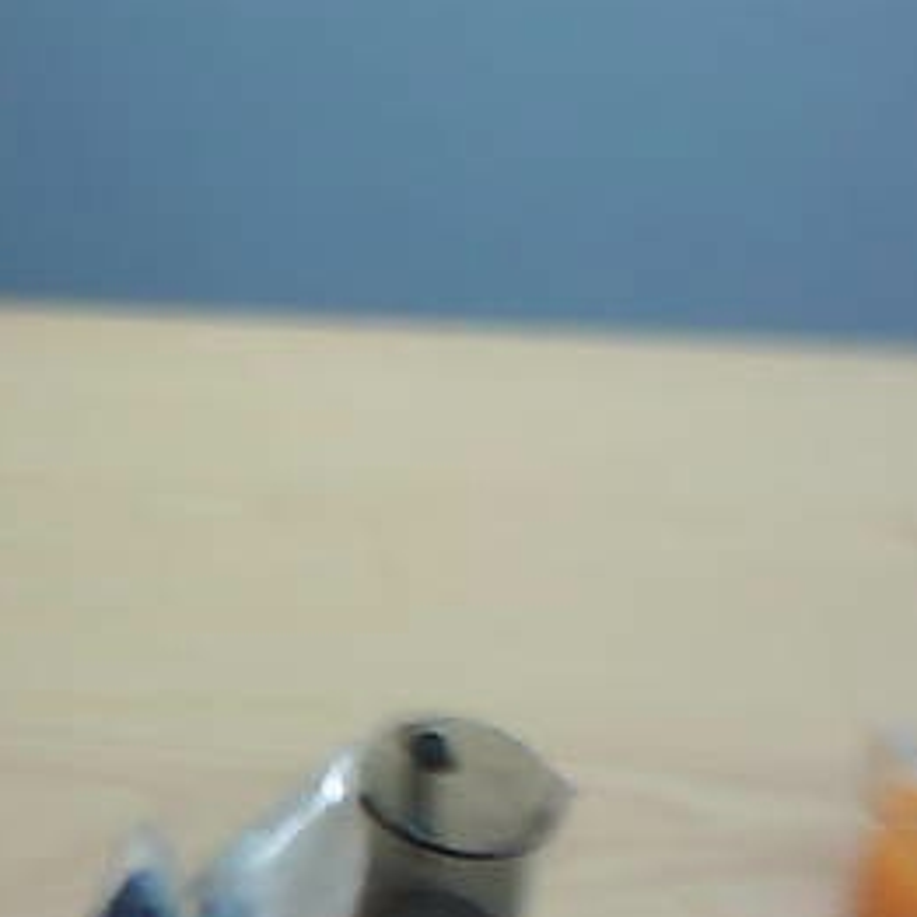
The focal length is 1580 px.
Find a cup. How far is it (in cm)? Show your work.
Pixel: (456, 796)
Edges: (369, 836), (525, 888)
Size in pixels = sqrt((525 - 369)^2 + (888 - 836)^2) = 164 px
True size ≈ 4.6 cm
Depth = focal length * true size / size in pixels = 1580 * 4.6 / 164 = 44.3 cm
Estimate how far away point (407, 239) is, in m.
1.700
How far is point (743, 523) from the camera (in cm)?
70.7
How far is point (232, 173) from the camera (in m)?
1.632
